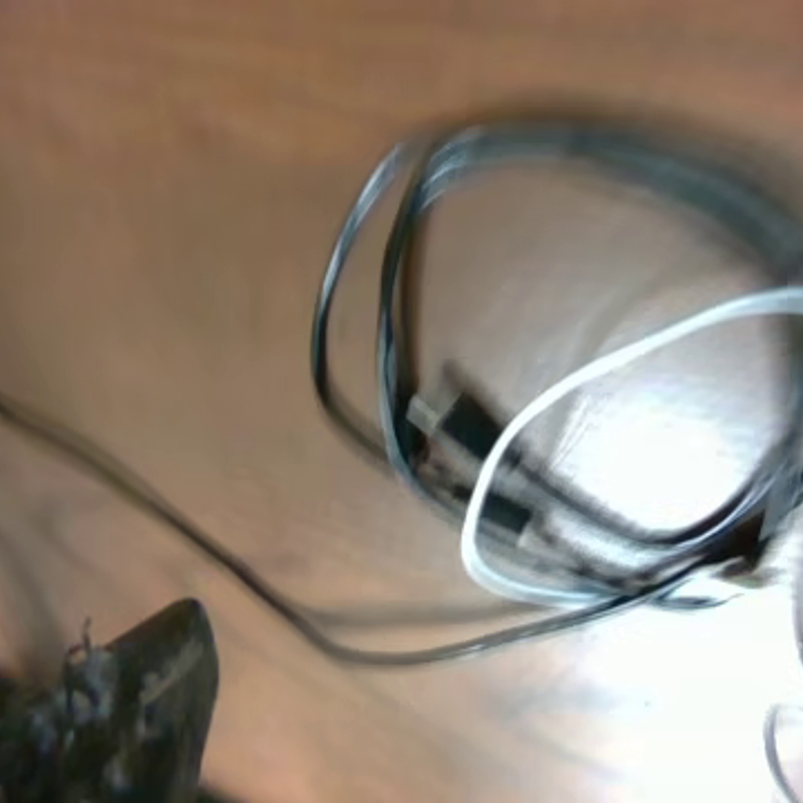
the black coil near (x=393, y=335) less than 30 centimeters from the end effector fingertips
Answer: yes
